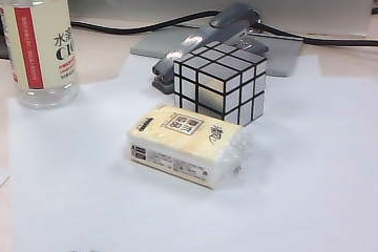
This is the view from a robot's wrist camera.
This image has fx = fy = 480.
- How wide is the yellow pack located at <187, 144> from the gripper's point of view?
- My estimate is 0.055 metres.
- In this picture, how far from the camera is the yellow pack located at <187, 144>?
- The depth is 0.357 metres.
